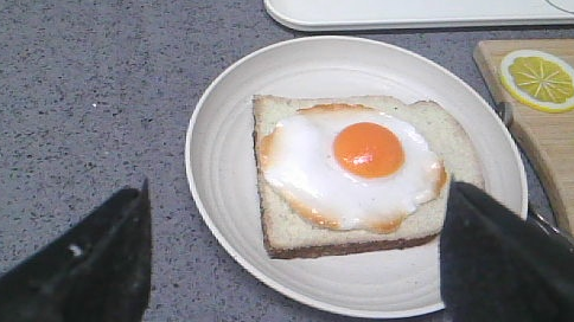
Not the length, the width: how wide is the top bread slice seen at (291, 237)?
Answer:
roughly 0.133 m
